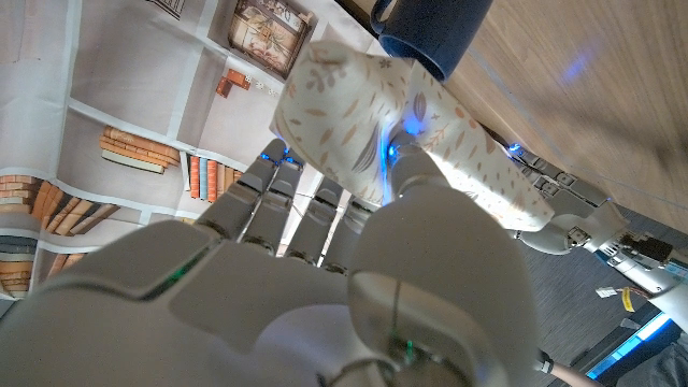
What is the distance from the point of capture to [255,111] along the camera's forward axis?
1.772 feet

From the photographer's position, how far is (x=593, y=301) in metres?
1.412

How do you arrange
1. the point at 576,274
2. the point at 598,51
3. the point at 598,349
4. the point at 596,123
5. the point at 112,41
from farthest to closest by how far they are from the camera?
1. the point at 576,274
2. the point at 598,349
3. the point at 112,41
4. the point at 596,123
5. the point at 598,51

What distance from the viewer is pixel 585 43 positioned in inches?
9.84

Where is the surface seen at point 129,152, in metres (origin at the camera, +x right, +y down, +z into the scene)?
(-0.424, -0.088, 0.483)

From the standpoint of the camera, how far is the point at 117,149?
474 millimetres

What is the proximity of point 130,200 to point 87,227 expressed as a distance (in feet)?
0.338

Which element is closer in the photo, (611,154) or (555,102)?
(555,102)

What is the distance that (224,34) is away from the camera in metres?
0.456

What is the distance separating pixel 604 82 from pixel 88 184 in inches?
33.73

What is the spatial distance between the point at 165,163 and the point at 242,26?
30.9 cm

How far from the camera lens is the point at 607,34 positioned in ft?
0.742

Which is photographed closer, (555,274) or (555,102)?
(555,102)

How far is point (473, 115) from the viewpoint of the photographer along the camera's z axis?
0.714 meters

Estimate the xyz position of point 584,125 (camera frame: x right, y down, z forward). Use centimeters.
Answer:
(40.7, -11.4, 39.7)

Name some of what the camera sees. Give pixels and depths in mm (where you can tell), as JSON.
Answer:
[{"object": "cup", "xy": [428, 25], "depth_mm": 211}, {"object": "bag", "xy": [355, 113]}]

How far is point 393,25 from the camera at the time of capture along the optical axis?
224 millimetres

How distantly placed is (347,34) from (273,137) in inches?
10.46
